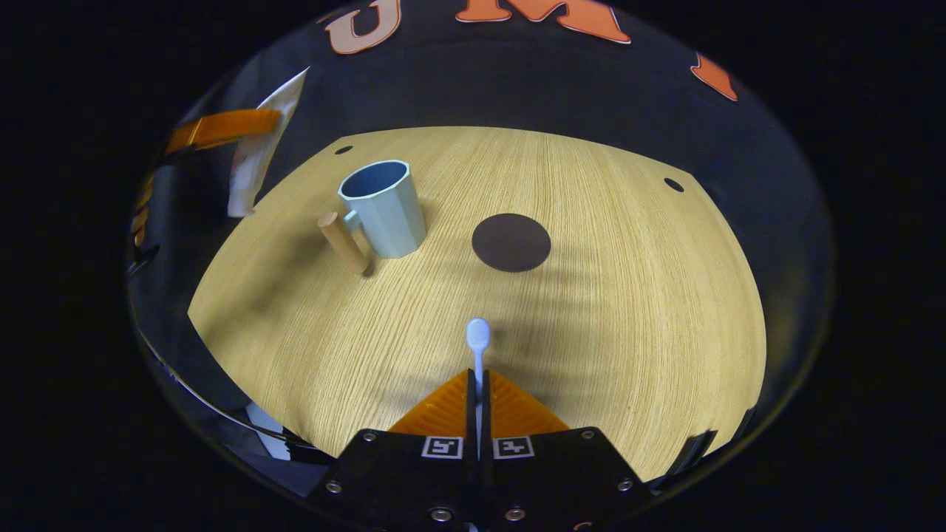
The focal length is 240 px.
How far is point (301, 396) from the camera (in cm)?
16.0
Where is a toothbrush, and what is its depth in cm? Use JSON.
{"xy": [478, 338], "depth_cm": 13.7}
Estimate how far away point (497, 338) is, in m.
0.195
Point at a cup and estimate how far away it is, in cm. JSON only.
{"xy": [380, 207], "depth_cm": 18.7}
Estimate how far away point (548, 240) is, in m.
0.254
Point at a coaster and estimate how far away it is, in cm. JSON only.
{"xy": [511, 242], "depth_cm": 25.5}
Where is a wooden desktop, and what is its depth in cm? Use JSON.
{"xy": [627, 296], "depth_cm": 20.8}
